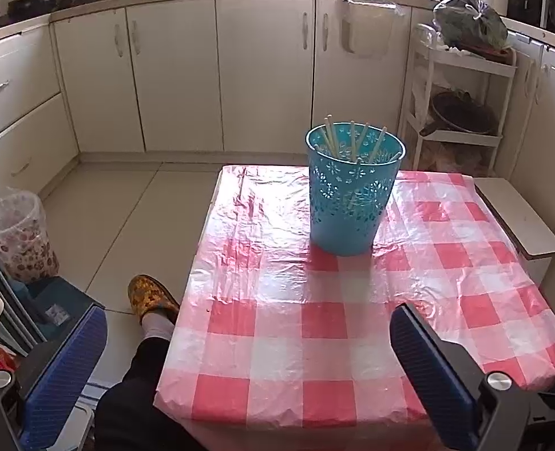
Q: Tell me how far into the scene pixel (0, 158) sits, measured from the camera. [centimetres]
A: 95.6 centimeters
Q: I want the one farther from the camera, pixel (381, 339) or pixel (526, 248).
A: Pixel (526, 248)
Q: Which has more distance from the camera: pixel (316, 334) or pixel (503, 134)?
A: Pixel (503, 134)
Q: hey which is further back, pixel (491, 258) or pixel (129, 228)
A: Pixel (129, 228)
Q: Please give distance of pixel (491, 258) from pixel (0, 158). [centimetres]
A: 144.5 centimeters
